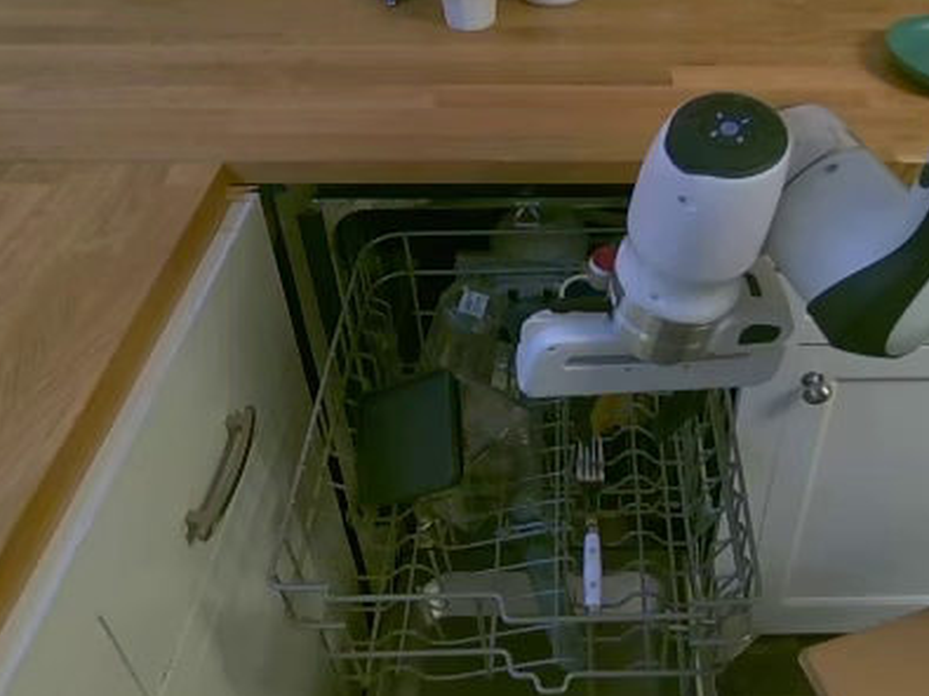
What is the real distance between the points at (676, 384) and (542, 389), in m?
0.103
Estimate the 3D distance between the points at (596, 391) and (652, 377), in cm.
4.4
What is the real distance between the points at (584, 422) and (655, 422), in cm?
7.2
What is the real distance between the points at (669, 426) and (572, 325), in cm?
16.9
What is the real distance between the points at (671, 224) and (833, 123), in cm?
14.7
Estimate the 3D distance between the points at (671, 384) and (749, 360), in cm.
6.1
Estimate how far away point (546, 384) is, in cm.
68.4
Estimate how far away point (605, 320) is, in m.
0.659
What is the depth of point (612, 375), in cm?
68.6
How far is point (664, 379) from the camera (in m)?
0.700
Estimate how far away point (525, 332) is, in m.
0.658
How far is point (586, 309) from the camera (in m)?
0.644
